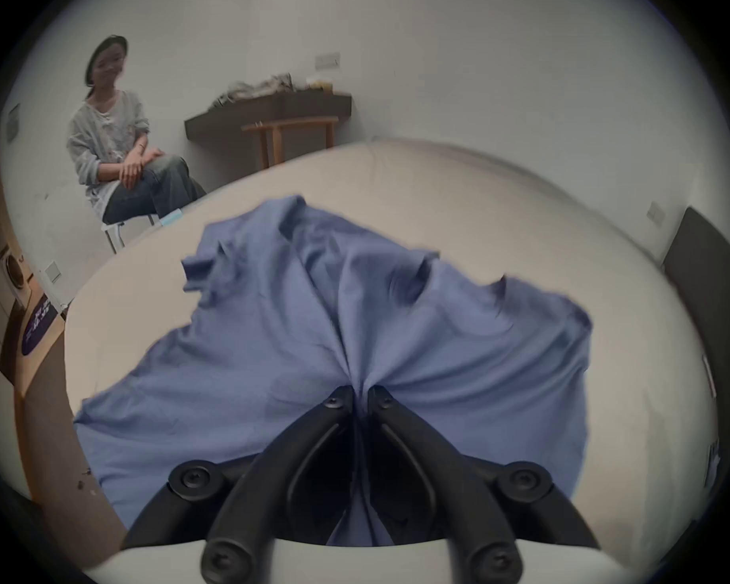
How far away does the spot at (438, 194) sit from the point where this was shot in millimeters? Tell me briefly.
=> Somewhere near 459 mm.
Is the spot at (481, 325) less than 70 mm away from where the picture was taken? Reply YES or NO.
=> NO.
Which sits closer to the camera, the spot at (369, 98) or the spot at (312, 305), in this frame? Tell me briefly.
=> the spot at (312, 305)
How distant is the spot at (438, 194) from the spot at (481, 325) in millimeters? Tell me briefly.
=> Roughly 383 mm.
